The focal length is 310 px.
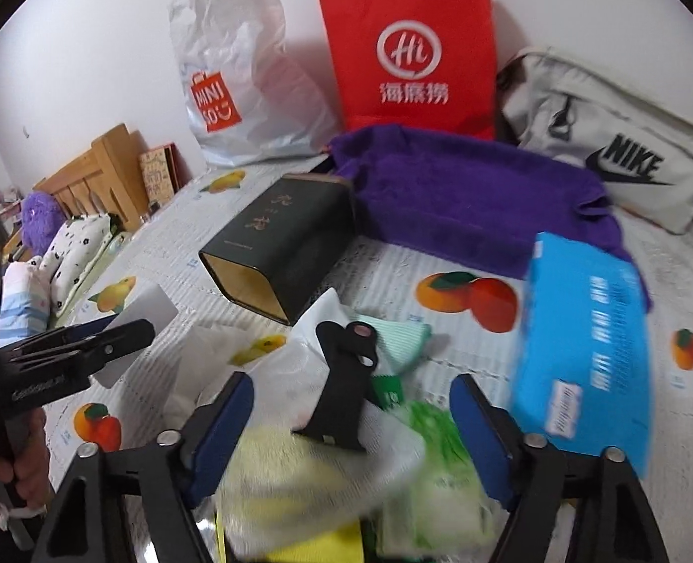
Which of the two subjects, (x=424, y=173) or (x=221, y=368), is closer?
(x=221, y=368)

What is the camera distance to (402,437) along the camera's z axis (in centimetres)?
11.6

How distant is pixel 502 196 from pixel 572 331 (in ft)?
0.748

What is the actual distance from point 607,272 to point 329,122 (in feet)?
1.415

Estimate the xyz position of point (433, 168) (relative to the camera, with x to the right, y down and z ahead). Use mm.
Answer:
(110, -146, 363)

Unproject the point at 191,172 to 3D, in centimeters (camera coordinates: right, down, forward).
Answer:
(-44.6, -31.7, 76.1)

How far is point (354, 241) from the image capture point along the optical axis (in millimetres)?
289

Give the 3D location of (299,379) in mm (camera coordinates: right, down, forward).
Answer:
(-26, 53, 159)

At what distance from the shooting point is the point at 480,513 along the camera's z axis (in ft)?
0.332

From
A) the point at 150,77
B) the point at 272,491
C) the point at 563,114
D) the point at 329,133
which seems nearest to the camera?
the point at 272,491

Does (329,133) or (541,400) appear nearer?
(541,400)

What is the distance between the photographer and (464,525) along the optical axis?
3.64 inches

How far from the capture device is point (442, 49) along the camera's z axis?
29.7cm

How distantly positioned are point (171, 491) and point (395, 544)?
94 millimetres

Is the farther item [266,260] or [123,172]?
[123,172]

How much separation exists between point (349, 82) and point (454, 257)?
0.315 m

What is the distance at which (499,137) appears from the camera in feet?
1.266

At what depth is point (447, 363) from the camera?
192mm

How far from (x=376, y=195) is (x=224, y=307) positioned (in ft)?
0.646

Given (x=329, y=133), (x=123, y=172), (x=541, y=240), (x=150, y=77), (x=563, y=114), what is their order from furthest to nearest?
(x=123, y=172), (x=150, y=77), (x=329, y=133), (x=563, y=114), (x=541, y=240)

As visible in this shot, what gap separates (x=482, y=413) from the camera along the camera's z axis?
81 mm

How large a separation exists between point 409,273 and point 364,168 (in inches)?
6.85

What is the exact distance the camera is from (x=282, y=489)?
10.0cm
